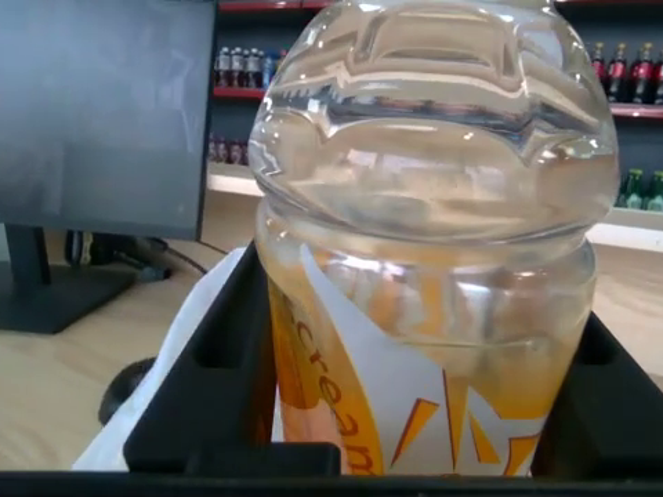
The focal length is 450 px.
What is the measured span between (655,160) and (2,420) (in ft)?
6.472

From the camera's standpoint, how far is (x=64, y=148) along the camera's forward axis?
0.544 metres

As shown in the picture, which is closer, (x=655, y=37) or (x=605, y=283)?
(x=605, y=283)

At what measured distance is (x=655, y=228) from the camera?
1.268 feet

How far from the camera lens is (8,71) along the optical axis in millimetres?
535

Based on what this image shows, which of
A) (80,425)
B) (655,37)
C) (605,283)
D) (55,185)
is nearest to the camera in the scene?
(80,425)

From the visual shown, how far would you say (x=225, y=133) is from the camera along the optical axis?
6.941 feet

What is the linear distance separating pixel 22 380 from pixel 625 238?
566mm

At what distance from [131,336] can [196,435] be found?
507mm

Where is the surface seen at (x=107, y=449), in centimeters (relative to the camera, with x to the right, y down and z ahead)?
(-12.6, 11.3, 26.1)

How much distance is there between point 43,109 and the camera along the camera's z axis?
1.772ft

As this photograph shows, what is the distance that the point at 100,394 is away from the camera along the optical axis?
0.419m

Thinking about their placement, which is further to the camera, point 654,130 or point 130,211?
point 654,130

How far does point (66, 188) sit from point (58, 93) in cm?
10.9

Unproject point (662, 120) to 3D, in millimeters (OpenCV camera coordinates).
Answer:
(1213, -469, 1581)

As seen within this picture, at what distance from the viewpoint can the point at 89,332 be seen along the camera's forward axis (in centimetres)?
52.9

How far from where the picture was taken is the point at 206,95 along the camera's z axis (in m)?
0.531

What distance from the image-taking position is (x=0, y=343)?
0.503 meters

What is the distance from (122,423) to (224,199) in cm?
38.2

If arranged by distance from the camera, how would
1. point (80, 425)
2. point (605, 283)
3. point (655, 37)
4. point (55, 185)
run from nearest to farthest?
point (80, 425), point (605, 283), point (55, 185), point (655, 37)

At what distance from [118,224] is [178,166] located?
0.327ft

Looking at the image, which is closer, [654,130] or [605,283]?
[605,283]

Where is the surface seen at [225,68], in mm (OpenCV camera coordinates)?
(-433, -746, 1891)
